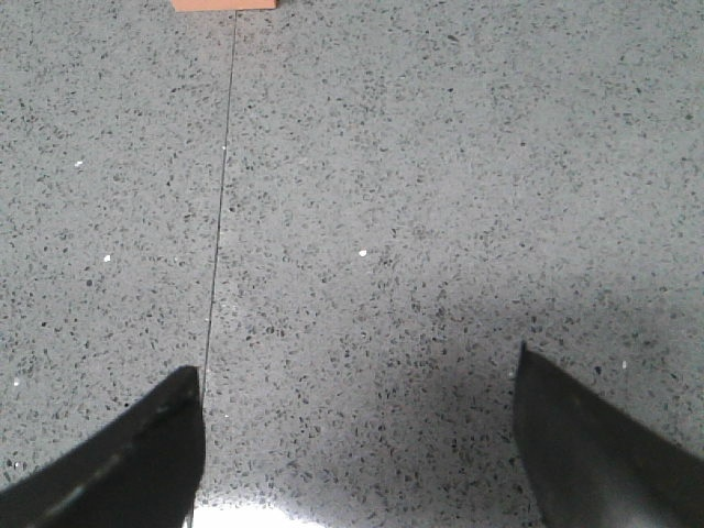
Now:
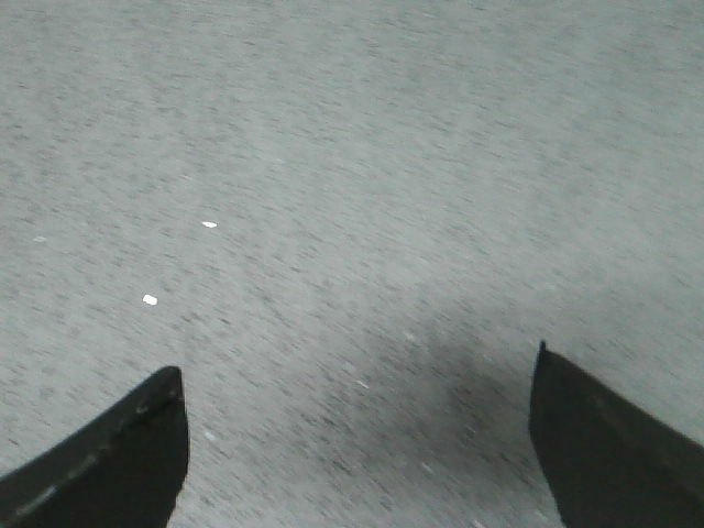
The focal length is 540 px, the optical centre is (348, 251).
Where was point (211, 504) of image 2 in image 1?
[249, 164]
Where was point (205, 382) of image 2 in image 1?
[246, 68]
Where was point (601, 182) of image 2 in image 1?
out of view
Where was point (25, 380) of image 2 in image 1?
[81, 60]
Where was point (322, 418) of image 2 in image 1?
[358, 101]
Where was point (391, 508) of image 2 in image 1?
[419, 175]
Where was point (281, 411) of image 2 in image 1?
[317, 95]
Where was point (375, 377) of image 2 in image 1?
[413, 69]
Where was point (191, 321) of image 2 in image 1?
[235, 18]
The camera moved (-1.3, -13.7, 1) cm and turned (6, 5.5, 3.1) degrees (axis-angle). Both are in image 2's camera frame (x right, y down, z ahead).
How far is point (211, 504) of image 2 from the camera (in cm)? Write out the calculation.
Match in image 1: (249, 164)
Lens distortion: small
Corrected for the turn = (249, 164) rotated by (-6, -5.5, -3.1) degrees = (193, 227)
Parallax in y = 227 - 504 = -277 px
Pixels from centre = 227 - 251 = -24 px
Depth = (focal length * move down - pixels from centre * move ahead) / parallax = (540 * (-13.7) - (-24) * 1) / (-277) = (-7398 - (-24)) / (-277) = -7374 / (-277) = 26.6 cm
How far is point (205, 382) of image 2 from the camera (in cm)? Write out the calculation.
Match in image 1: (246, 68)
Lens distortion: small
Corrected for the turn = (246, 68) rotated by (-6, -5.5, -3.1) degrees = (187, 133)
Parallax in y = 133 - 382 = -249 px
Pixels from centre = 133 - 251 = -118 px
Depth = (focal length * move down - pixels from centre * move ahead) / parallax = (540 * (-13.7) - (-118) * 1) / (-249) = (-7398 - (-118)) / (-249) = -7280 / (-249) = 29.2 cm
